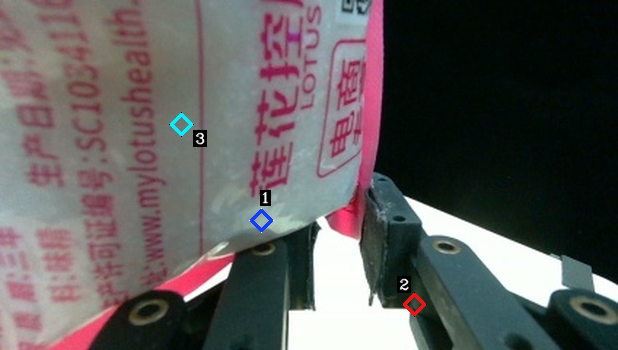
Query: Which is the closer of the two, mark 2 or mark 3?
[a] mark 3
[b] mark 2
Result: [a] mark 3
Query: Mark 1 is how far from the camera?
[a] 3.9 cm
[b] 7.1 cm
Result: [b] 7.1 cm
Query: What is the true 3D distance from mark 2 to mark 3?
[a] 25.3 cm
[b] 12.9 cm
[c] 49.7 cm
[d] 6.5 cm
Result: [d] 6.5 cm
